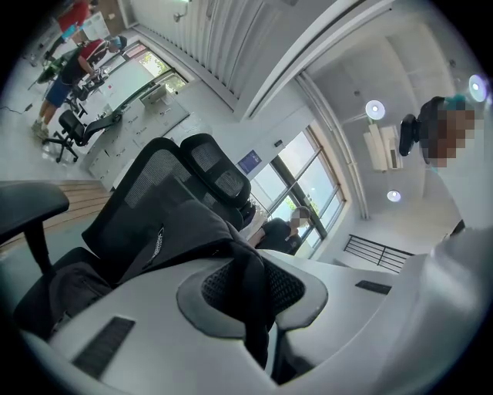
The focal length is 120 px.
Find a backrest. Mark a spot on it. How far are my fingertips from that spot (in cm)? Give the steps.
Where the fingertips would meet: at (253, 248), depth ≈ 11.0 cm
Backrest: at (201, 150), depth ≈ 44.4 cm
Ahead = object depth − fingertip depth = 44.4 − 11.0 = 33.4 cm
Right of the fingertips ≈ -19.0 cm
Down from the fingertips ≈ -23.5 cm
Total distance = √(ahead² + right² + down²) = √(33.4² + (-19.0)² + (-23.5)²) = 45.0 cm
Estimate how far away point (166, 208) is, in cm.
36.4
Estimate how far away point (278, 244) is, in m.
1.19
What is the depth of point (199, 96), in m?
1.85
